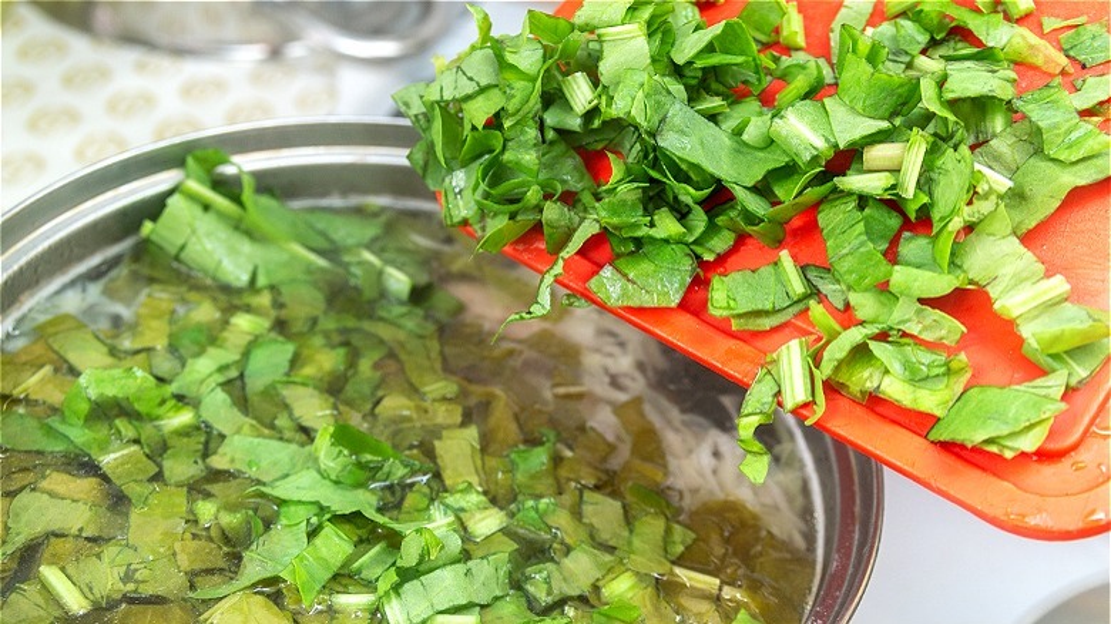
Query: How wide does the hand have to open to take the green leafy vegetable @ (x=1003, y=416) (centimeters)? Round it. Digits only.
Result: 2
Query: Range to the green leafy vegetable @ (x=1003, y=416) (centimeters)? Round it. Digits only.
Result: 47
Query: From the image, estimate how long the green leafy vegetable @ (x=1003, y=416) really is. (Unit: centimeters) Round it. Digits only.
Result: 4
